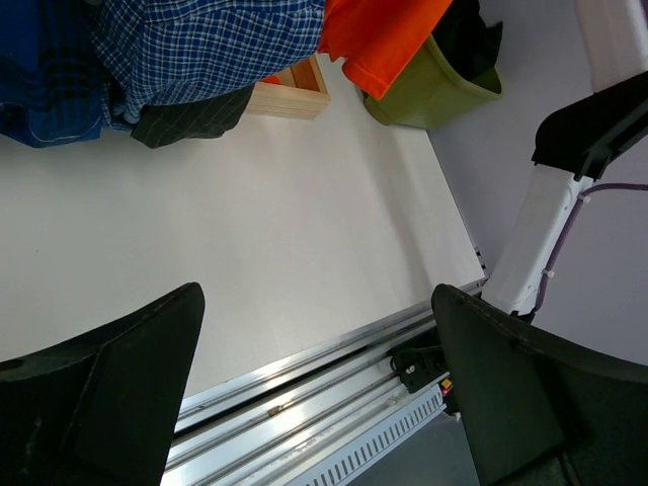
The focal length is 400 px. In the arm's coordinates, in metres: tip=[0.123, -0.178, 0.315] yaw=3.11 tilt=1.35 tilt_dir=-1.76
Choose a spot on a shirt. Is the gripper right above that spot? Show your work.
Shirt: pixel (180, 51)
Where the gripper would land: (136, 373)
Offset right in the picture ~ -0.061 m (measured parallel to the ground, though from here the point appears right of the landing spot)
Offset up in the picture ~ 0.143 m
Picture right, in the arm's axes = (cos(yaw), sin(yaw)) = (cos(3.11), sin(3.11)) = (-1.000, 0.032)
Picture up, in the arm's axes = (-sin(yaw), cos(yaw)) = (-0.032, -1.000)
Move = offset right * picture right + offset up * picture up = -0.061 * (-1.000, 0.032) + 0.143 * (-0.032, -1.000) = (0.056, -0.145) m
Target = tip + move = (0.123, -0.178) + (0.056, -0.145) = (0.179, -0.323) m
Distance to move = sqrt(0.056**2 + (-0.145)**2) = 0.155 m
Lined up (within 0.02 m)? 0.155 >= 0.02, so no
